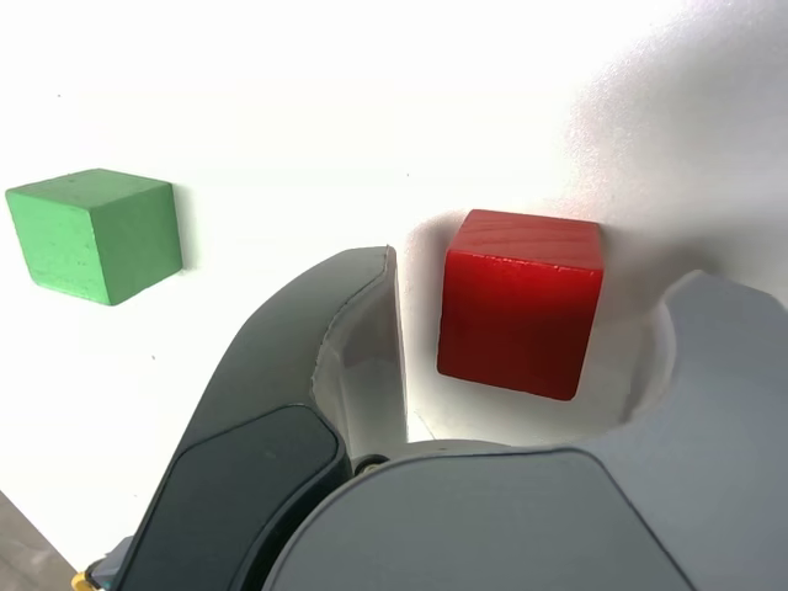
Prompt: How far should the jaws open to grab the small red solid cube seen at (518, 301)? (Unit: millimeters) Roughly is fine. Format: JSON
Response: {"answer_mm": 40}

